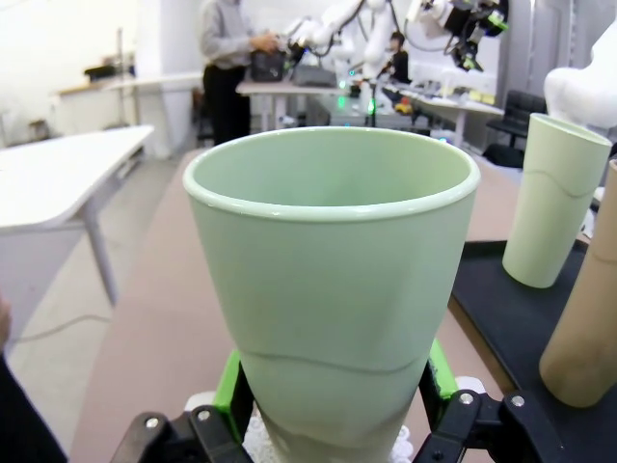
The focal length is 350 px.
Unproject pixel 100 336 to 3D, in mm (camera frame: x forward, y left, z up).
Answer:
(1218, 838, -400)

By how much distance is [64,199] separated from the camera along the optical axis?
46.6 cm

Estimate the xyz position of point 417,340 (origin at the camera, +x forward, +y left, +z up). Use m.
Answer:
(0.083, -0.028, -0.026)

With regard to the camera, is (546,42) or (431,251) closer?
(431,251)

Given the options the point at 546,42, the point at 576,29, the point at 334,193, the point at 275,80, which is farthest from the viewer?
the point at 546,42

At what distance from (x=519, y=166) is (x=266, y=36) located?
180.6 cm

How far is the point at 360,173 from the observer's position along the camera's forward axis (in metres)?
0.124

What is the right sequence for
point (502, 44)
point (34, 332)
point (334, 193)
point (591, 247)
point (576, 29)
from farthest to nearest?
1. point (502, 44)
2. point (576, 29)
3. point (34, 332)
4. point (591, 247)
5. point (334, 193)

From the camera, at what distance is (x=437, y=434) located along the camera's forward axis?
77 mm

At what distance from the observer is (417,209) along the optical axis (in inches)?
2.35

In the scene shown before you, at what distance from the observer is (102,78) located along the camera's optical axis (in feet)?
10.697

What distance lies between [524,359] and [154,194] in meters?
2.650

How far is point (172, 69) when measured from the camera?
121.95 inches

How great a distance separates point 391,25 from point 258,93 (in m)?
0.826

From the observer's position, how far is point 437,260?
0.070 m

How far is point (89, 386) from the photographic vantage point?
194mm

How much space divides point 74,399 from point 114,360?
1.099 m

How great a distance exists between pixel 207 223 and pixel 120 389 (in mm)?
193

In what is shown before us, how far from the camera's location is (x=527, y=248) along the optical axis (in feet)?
0.953

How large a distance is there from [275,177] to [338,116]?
199.7 centimetres

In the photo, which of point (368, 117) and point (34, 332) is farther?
point (368, 117)

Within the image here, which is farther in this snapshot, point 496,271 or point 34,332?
point 34,332

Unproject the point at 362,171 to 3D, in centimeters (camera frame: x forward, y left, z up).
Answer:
(12.4, -1.9, 2.4)
